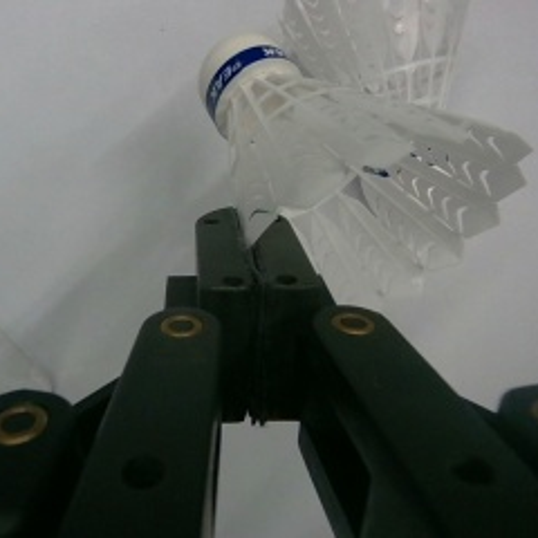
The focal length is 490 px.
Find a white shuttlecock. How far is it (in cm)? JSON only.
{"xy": [377, 45], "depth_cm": 13.5}
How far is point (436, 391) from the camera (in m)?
0.065
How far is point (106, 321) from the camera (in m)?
0.160
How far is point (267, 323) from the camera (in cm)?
8.7
